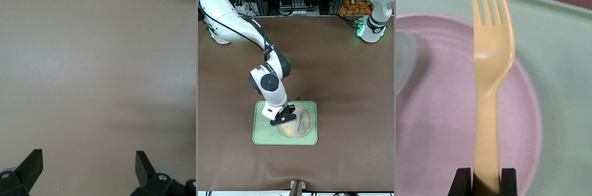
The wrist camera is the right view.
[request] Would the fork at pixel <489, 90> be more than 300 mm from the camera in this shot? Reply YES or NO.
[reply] NO.
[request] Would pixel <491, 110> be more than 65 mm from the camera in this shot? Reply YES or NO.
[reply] YES.
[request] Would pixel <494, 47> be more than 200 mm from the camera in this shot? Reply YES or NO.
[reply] NO.
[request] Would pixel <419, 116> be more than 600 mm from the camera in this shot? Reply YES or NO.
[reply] NO.
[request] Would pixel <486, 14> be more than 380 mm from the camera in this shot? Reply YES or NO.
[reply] NO.
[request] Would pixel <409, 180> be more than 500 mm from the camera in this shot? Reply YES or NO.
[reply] NO.
